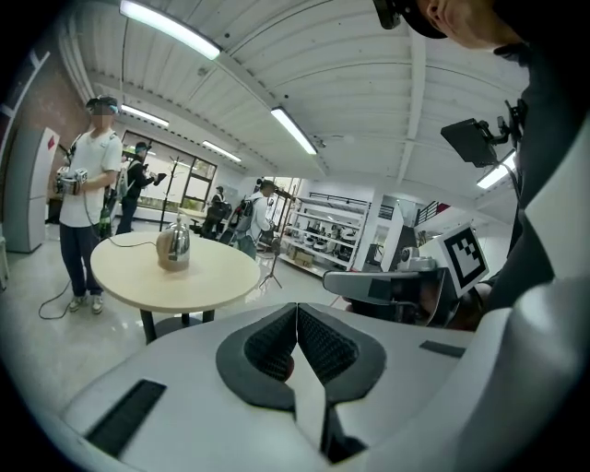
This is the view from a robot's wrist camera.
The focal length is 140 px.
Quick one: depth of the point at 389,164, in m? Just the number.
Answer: 2.549
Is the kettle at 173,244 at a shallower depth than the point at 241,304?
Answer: yes
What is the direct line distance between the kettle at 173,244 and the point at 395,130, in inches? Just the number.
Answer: 115.4
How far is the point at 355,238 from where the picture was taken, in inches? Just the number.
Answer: 127.1
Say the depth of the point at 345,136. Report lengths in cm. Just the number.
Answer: 186.4
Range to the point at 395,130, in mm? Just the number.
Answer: 1586
